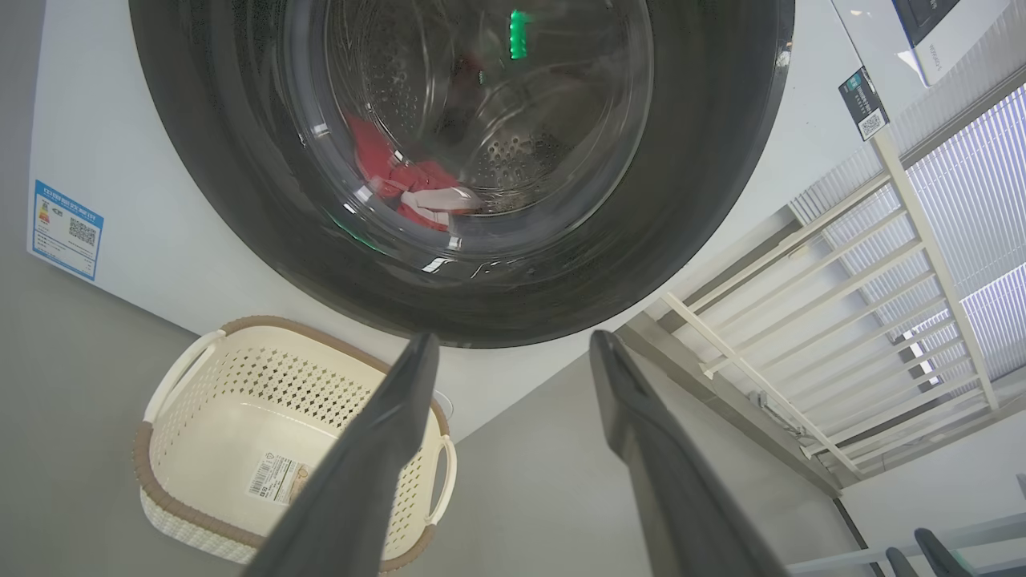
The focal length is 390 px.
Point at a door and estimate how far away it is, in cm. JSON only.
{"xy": [704, 159], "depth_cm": 32.8}
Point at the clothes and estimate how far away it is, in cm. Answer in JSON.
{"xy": [401, 176], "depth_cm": 43.9}
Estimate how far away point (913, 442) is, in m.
2.140
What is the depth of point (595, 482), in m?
0.944
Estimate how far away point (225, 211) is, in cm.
35.7
